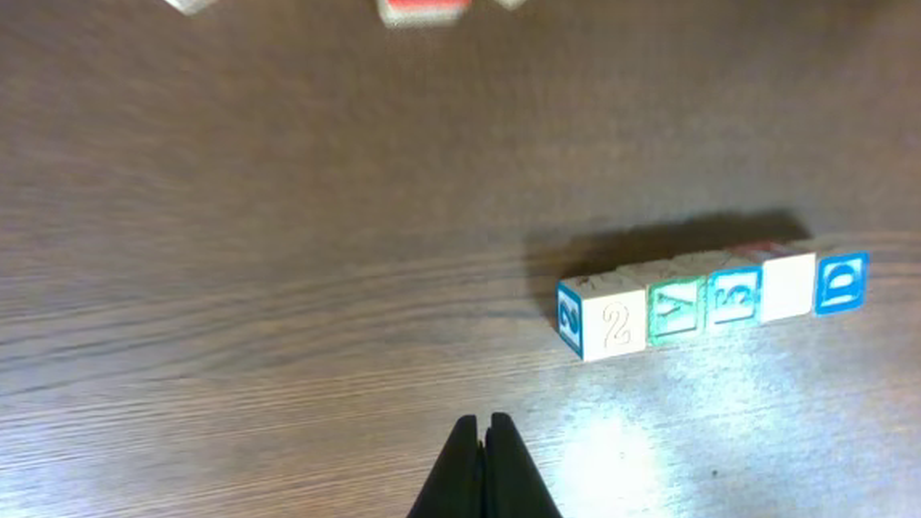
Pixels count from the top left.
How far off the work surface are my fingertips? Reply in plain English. To bring its tips level with the work surface, the hand must descend 0.143 meters.
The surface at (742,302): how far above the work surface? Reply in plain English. The surface at (742,302) is 0.032 meters above the work surface.
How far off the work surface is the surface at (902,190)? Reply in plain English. Relative to the work surface, the height of the surface at (902,190) is 0.000 meters.
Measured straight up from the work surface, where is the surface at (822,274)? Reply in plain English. The surface at (822,274) is 0.032 meters above the work surface.
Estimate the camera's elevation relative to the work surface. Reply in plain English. The camera is 0.225 meters above the work surface.
